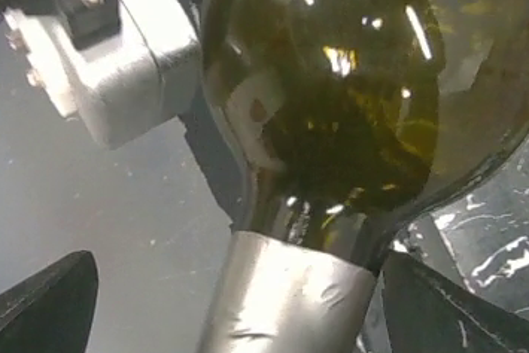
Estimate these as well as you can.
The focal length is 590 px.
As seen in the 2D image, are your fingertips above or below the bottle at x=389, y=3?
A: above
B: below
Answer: B
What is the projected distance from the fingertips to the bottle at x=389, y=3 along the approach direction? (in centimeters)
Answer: 0.9 cm
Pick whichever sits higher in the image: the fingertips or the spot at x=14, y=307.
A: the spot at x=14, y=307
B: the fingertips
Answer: B
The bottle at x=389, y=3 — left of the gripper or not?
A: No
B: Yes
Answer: A
